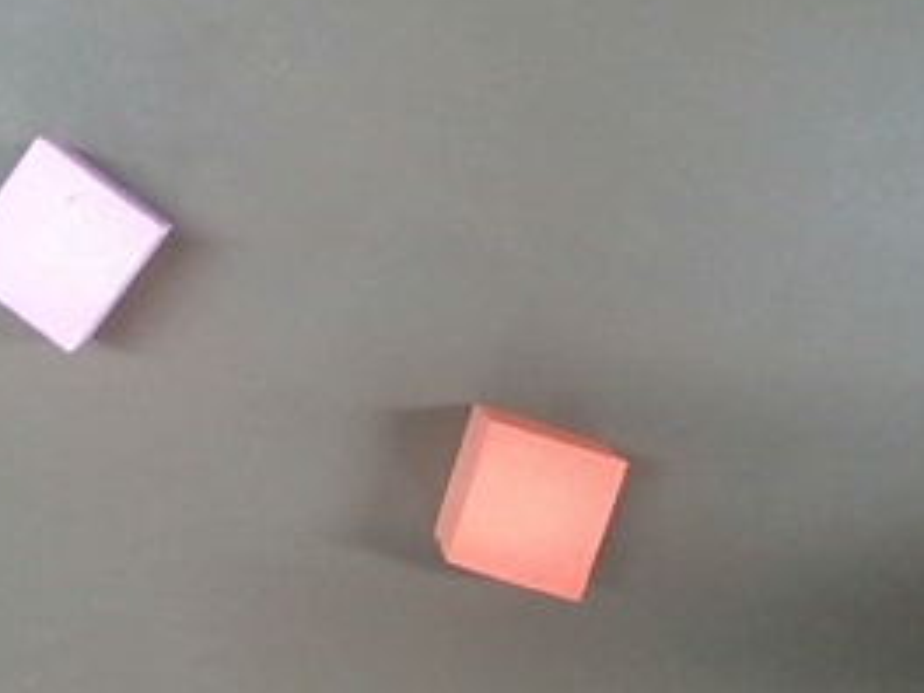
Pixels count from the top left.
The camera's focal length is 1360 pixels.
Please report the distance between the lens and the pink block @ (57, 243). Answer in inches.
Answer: Approx. 21.2 in.
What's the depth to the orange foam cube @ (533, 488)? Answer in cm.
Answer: Approx. 55.7 cm.
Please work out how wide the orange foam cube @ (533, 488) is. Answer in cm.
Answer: Approx. 6.8 cm.
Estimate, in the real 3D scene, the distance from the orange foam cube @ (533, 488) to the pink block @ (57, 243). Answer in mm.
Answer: Approx. 216 mm.
